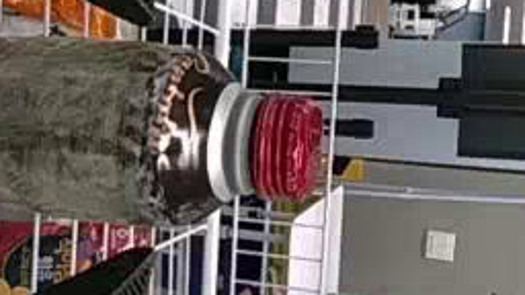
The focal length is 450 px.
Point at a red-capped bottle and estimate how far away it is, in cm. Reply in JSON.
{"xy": [117, 132], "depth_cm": 12.9}
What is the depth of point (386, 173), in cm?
201.9
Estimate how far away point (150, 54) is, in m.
0.144
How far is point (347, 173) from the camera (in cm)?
201.0
